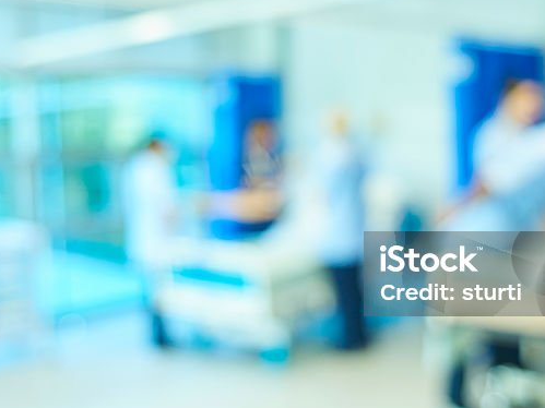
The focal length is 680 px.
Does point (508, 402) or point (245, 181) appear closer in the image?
point (508, 402)

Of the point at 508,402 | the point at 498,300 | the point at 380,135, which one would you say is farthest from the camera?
the point at 380,135

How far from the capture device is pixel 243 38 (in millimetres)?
6029

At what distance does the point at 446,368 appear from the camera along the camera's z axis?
329 cm

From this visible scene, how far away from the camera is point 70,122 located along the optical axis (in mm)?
5115

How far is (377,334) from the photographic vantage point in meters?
4.48

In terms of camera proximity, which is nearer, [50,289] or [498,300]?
[498,300]

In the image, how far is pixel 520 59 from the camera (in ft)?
15.1

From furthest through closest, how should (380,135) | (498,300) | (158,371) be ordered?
(380,135)
(158,371)
(498,300)

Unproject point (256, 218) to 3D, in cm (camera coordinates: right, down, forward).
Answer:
(-13, 11, 520)

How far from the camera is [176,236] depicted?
487 cm

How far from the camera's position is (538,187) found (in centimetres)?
299

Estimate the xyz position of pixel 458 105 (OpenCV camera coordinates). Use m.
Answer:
(1.15, -0.62, 4.23)

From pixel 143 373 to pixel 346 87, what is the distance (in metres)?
3.06

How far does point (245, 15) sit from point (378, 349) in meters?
2.13

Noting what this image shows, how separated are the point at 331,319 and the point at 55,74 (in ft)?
7.90

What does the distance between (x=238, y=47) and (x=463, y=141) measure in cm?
250

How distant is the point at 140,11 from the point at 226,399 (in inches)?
113

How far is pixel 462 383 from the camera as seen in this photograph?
317 cm

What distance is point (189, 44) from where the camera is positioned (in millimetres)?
5598

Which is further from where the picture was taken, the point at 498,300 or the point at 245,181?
the point at 245,181

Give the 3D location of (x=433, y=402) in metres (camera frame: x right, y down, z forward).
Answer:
(0.76, 0.94, 3.36)

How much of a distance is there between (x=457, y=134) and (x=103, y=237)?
2.81 meters
